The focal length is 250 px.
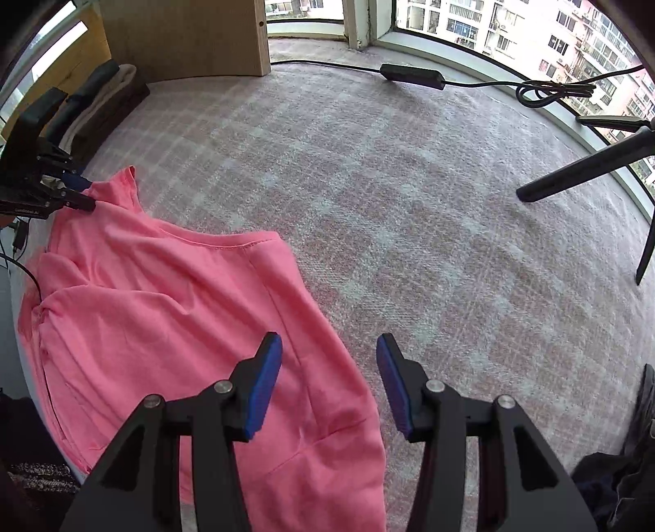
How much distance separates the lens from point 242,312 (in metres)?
0.143

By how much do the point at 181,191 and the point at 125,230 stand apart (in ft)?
0.216

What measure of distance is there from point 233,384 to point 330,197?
0.428 ft

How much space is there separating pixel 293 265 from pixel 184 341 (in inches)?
3.47

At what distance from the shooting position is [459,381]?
12.1 centimetres

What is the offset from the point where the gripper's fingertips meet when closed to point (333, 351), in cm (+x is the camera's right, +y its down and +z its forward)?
(0.1, 0.6, 0.3)

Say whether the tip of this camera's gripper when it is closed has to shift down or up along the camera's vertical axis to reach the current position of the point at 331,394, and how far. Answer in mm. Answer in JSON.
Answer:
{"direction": "down", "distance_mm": 30}

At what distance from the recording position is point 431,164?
0.544ft

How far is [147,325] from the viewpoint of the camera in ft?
0.455

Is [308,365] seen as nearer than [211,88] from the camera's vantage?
Yes

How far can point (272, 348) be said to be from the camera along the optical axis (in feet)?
0.343

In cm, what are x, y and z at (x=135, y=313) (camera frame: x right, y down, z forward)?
(-14.0, 3.0, 14.0)

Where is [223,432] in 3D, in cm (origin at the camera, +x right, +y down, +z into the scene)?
(-3.0, 4.6, 5.7)

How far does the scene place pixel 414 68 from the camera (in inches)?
6.71

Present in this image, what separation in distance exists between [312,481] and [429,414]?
0.090m

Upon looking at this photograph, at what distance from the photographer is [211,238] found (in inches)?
6.41

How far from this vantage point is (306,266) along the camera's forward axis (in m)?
0.152

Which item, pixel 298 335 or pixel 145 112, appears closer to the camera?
pixel 298 335

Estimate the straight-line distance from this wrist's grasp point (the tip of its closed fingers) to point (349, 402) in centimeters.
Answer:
3.6

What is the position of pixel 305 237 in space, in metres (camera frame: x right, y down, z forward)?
(-0.015, -0.022, 0.158)

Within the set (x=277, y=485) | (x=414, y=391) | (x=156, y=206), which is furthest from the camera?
(x=156, y=206)

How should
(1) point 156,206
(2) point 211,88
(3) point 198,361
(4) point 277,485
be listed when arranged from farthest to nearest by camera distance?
1. (2) point 211,88
2. (1) point 156,206
3. (3) point 198,361
4. (4) point 277,485

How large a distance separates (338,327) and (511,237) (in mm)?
136

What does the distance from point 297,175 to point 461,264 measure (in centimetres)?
12.9

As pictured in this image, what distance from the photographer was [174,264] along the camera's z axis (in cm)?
15.5

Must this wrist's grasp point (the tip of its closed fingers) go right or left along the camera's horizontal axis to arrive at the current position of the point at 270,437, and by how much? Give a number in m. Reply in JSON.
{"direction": "left", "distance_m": 0.034}

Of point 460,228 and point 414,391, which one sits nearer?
point 414,391
